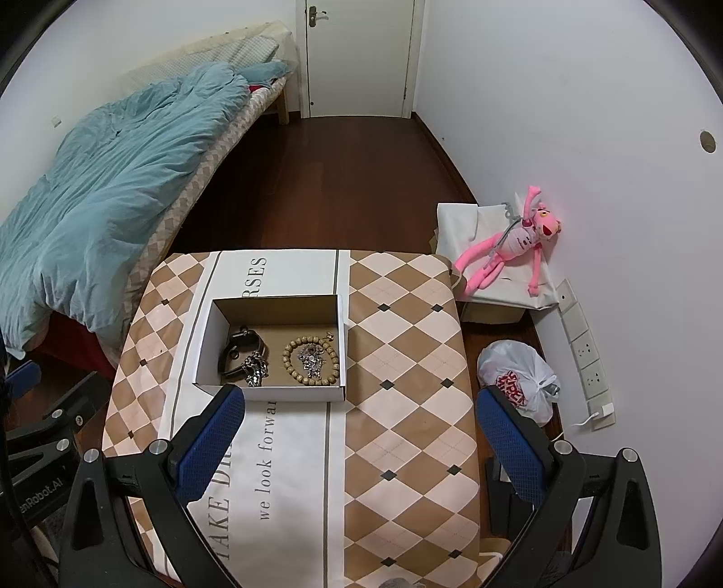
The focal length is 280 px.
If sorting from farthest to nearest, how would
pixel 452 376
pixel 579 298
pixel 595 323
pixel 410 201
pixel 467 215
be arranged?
pixel 410 201, pixel 467 215, pixel 579 298, pixel 595 323, pixel 452 376

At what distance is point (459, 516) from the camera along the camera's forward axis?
260mm

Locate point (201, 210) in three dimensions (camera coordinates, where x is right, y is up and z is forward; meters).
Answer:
(-0.827, 0.508, 1.226)

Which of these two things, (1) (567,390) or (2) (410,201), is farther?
(2) (410,201)

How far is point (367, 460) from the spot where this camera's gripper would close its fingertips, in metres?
0.232

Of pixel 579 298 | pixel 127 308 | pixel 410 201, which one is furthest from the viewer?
pixel 410 201

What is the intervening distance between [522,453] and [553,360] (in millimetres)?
871

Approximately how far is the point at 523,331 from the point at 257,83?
1867mm

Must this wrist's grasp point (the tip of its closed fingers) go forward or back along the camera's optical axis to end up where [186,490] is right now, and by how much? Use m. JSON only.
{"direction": "back", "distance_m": 0.072}

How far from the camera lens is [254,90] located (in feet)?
3.739

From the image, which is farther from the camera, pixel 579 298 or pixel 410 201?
pixel 410 201

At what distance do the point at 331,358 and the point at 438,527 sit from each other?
269 millimetres

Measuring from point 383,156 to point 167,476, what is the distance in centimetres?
180.1

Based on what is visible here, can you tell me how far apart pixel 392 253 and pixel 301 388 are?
0.295 meters

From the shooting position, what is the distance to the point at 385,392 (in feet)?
1.163

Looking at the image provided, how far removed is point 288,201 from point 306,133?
892mm

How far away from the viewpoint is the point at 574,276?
2.036 ft

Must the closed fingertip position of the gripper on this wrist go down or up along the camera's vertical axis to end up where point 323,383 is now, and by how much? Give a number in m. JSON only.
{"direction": "down", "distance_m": 0.062}

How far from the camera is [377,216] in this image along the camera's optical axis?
1217 mm

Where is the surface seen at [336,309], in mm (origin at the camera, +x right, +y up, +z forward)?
(-30, -2, 375)

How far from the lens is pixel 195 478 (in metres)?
0.063

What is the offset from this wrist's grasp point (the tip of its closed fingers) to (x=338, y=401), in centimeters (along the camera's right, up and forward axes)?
(-2.9, -8.4, 21.6)

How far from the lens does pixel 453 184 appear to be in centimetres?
142.0

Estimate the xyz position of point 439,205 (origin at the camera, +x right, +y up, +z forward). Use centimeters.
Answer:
(30.2, 38.5, 97.3)

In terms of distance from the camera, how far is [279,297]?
348 mm

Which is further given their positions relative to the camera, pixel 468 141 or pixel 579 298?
pixel 468 141

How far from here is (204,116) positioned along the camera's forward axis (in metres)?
0.674
